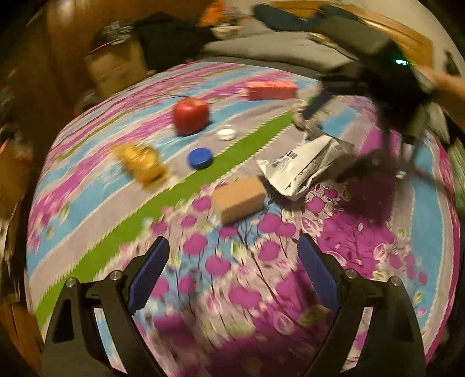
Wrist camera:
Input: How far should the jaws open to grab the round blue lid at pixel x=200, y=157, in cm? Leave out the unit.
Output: 3.8
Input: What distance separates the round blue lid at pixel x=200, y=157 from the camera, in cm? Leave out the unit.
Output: 25.8
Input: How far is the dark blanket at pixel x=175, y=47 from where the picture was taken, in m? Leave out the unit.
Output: 1.089
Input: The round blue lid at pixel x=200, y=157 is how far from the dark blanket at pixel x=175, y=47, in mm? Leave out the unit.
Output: 1514
